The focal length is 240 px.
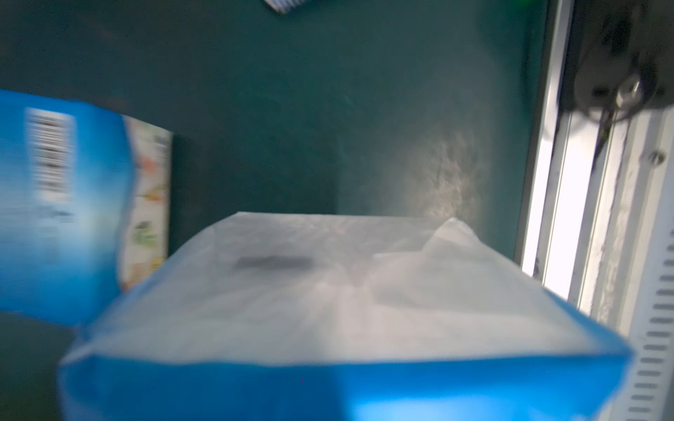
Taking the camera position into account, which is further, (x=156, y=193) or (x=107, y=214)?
(x=156, y=193)

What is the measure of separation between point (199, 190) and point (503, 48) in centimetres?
25.7

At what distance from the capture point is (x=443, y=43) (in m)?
0.173

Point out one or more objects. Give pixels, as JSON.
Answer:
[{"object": "blurred tissue pack", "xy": [328, 299]}]

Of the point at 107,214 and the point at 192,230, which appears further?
the point at 192,230

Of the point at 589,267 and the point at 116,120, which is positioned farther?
the point at 589,267

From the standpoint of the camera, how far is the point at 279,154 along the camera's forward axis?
0.633 ft

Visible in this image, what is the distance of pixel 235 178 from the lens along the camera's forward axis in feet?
0.651

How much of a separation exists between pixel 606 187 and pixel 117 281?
360 mm

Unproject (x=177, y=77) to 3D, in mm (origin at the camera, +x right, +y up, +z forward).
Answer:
(-125, 109, 189)

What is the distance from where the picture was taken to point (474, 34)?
17.0 centimetres

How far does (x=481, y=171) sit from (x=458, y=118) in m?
0.043

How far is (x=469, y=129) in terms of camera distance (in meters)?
0.180

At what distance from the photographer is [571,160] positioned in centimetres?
17.8

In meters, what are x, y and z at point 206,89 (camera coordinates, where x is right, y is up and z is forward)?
(-0.102, 0.100, 0.189)

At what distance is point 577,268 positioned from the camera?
18.9 cm

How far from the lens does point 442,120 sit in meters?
0.181

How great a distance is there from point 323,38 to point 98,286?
0.727ft
